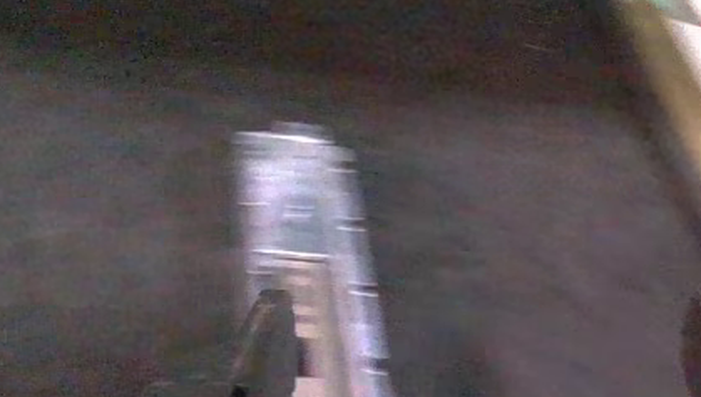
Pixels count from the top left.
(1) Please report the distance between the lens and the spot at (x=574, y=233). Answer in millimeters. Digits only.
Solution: 289
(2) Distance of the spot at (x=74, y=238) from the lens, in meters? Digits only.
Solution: 0.217
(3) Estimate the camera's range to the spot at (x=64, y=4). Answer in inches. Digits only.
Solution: 10.2
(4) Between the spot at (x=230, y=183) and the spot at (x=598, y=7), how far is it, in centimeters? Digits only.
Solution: 23.1
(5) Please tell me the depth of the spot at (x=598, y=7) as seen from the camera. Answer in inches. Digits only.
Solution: 14.8
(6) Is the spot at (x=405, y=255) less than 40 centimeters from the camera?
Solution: Yep
